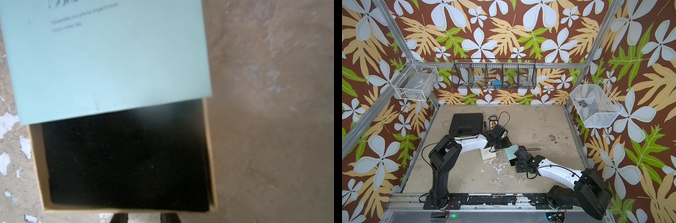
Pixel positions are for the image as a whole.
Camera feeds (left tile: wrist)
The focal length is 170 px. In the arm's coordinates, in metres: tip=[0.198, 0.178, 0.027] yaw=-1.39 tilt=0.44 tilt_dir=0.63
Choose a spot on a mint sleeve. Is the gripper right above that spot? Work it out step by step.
Mint sleeve: pixel (101, 41)
Where the gripper would land: (150, 193)
Offset right in the picture: about -0.016 m
Offset up in the picture: about 0.081 m
Picture right, in the arm's axes = (cos(yaw), sin(yaw)) = (cos(-1.39), sin(-1.39)) = (0.180, -0.984)
Picture up, in the arm's axes = (-sin(yaw), cos(yaw)) = (0.984, 0.180)
Move = offset right * picture right + offset up * picture up = -0.016 * (0.180, -0.984) + 0.081 * (0.984, 0.180) = (0.077, 0.030) m
New position = tip + move = (0.198, 0.178) + (0.077, 0.030) = (0.275, 0.208) m
Length of the move = sqrt(0.077^2 + 0.030^2) = 0.083 m
Lined up (within 0.02 m)? 0.083 >= 0.02, so no
